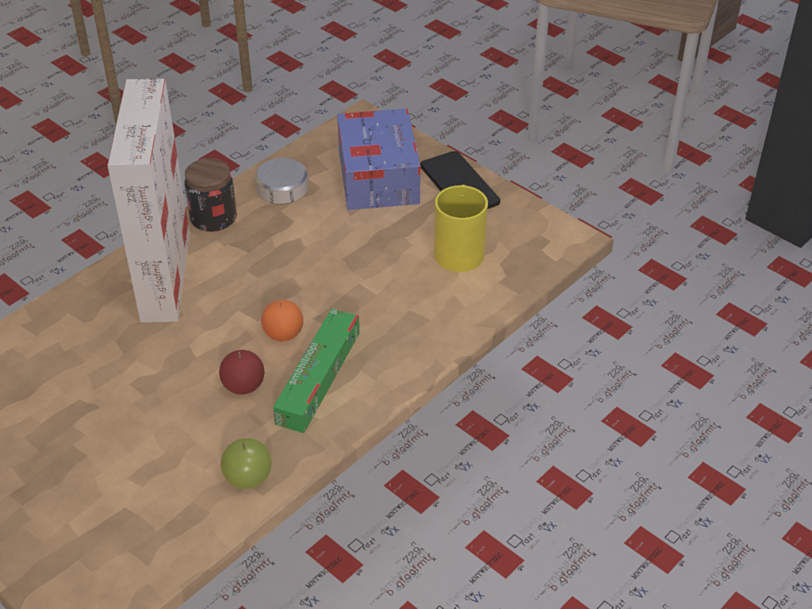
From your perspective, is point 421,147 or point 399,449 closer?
point 421,147

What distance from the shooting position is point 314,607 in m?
2.439

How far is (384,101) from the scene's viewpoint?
3.627 metres

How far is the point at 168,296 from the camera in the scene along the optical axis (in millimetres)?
1822

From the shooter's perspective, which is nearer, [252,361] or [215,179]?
[252,361]

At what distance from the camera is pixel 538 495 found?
8.630 ft

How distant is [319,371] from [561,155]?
186.3 cm

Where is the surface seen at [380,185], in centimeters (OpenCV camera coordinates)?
(-4.1, -18.9, 201.3)

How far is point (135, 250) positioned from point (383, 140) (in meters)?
0.482

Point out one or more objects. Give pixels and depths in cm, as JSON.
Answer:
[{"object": "mug", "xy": [460, 234], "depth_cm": 188.3}, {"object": "phone", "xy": [457, 174], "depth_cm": 209.4}]

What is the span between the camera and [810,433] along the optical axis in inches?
108.24

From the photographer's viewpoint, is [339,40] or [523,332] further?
[339,40]

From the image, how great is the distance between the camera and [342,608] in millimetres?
2438

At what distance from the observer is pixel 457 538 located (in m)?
2.554

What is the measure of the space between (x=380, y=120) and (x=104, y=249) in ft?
4.321

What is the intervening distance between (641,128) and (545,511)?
1359 mm

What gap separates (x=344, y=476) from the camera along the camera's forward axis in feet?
8.746

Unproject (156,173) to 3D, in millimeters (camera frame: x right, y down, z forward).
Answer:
(-336, -177, 1702)
